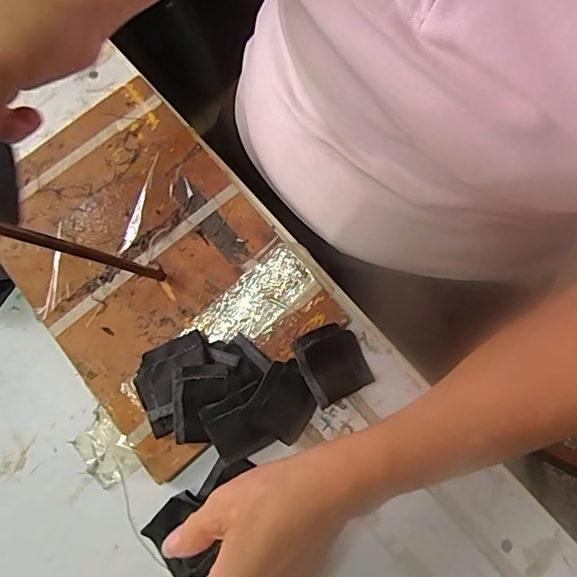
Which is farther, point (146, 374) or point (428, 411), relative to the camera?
point (146, 374)

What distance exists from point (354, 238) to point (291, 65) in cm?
13.3

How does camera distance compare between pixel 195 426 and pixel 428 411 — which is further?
pixel 195 426

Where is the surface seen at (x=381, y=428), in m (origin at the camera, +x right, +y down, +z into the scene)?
(0.054, 0.077, 0.272)

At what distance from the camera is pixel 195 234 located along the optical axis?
376 millimetres

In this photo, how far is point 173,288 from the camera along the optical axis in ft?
1.222

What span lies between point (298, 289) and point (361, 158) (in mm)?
112

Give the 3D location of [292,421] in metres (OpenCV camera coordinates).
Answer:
(0.005, 0.093, 0.352)

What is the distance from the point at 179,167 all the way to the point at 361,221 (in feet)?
0.517

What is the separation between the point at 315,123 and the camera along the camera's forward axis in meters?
0.313

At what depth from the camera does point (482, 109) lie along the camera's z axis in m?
0.193

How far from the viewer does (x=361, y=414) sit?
0.358 meters

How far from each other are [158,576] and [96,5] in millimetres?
358

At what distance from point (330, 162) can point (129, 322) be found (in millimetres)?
193

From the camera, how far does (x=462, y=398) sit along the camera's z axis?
0.265 m

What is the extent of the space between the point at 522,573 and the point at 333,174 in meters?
0.304

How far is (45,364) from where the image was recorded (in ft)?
1.277

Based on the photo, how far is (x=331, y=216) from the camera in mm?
351

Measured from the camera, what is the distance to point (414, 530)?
0.347 metres

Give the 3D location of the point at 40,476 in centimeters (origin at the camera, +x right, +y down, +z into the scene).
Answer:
(-17.8, 13.4, 37.6)
